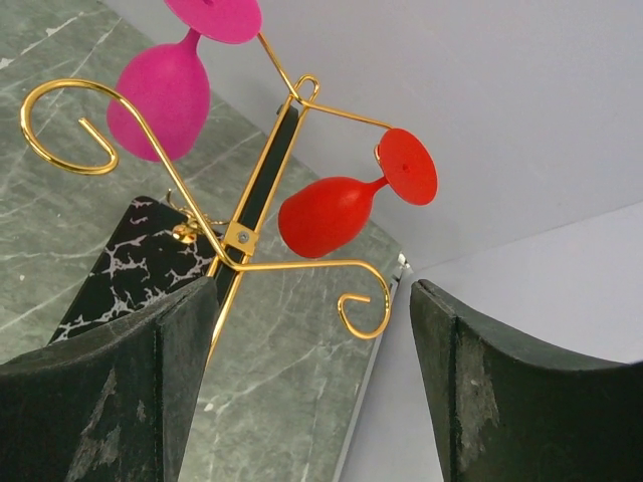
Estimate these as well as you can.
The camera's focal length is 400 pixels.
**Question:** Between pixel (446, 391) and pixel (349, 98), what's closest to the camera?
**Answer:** pixel (446, 391)

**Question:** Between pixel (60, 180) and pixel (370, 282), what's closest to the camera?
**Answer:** pixel (60, 180)

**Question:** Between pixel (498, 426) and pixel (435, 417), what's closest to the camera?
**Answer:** pixel (498, 426)

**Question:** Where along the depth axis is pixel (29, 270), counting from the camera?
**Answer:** 0.400 m

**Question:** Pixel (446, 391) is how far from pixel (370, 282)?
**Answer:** 0.562 m

